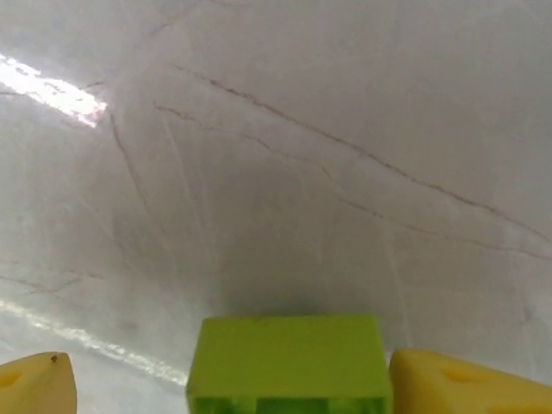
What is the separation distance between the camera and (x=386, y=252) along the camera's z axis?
0.313 ft

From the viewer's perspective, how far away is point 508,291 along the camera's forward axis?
0.321 ft

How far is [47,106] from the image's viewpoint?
0.085 metres

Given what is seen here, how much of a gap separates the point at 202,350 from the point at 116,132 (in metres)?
0.041

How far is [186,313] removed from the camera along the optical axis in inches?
4.05

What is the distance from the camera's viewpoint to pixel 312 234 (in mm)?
94

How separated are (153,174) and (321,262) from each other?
3.4 cm

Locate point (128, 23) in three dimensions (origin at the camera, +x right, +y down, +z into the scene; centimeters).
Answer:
(-2.3, -2.9, 7.9)

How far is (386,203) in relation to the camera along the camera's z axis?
9.1 centimetres

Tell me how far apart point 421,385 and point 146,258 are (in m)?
0.052

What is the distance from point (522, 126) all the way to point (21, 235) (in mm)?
90

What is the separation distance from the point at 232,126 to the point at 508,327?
6.3cm

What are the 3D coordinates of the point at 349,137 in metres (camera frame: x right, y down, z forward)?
(0.012, -0.011, 0.086)

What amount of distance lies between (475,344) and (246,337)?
44mm

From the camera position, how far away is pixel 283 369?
8.7 cm

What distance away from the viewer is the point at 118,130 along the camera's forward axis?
87 mm

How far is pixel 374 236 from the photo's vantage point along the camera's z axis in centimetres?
9.4

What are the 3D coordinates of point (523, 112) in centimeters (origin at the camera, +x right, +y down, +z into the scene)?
(3.8, -1.5, 8.4)

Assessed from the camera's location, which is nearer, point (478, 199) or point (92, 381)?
point (478, 199)

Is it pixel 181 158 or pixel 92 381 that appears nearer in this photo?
pixel 181 158
